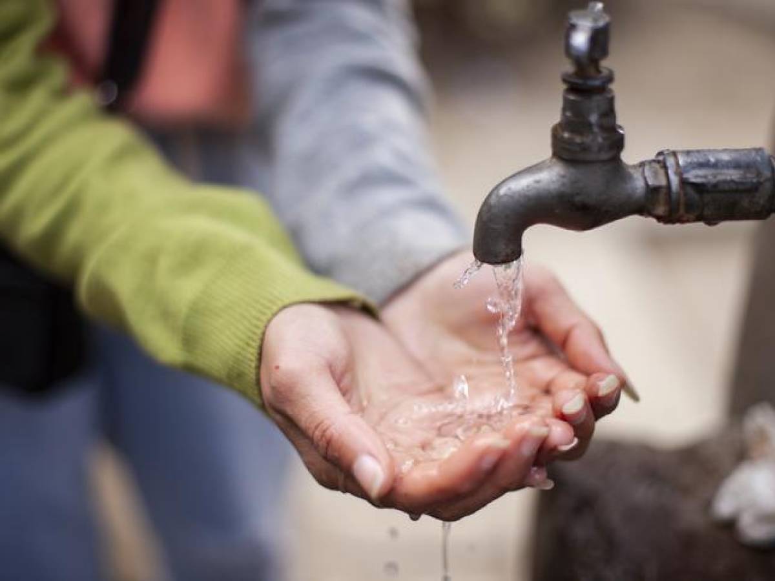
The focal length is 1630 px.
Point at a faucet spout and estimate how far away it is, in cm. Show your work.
Location: (555, 202)
Edge pixels: (475, 230), (642, 174)
Apparent size = √((642 − 475)² + (230 − 174)²) = 176 px
True size ≈ 7.8 cm
Depth = focal length × true size ÷ apparent size = 1630 × 7.8 ÷ 176 = 72.2 cm
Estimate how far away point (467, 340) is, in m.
0.866
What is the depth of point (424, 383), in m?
0.847
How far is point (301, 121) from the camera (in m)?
0.993
